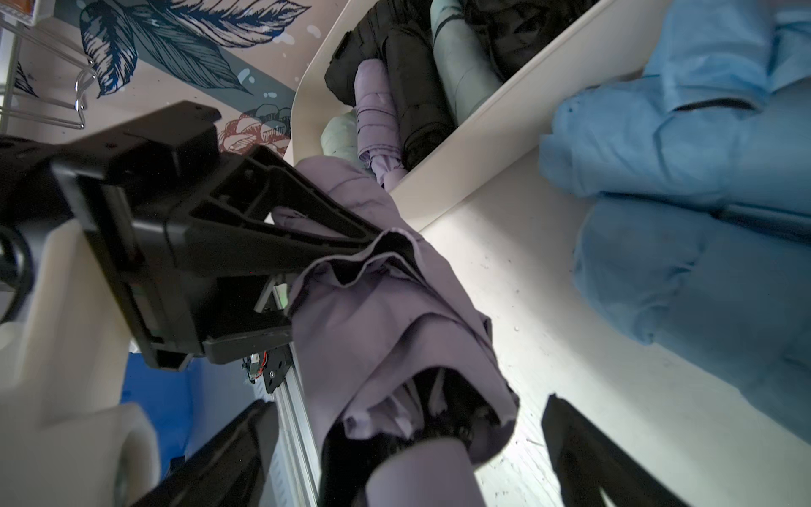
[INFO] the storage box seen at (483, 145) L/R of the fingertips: Right
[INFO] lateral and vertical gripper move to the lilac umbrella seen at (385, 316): Left 0.3 inches; up 1.2 inches
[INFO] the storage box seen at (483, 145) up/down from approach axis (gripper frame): Up 2.4 inches
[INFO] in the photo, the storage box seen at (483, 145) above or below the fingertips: Above
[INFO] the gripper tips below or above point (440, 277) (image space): Below
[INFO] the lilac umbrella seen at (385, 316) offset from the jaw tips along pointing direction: 0.3 inches
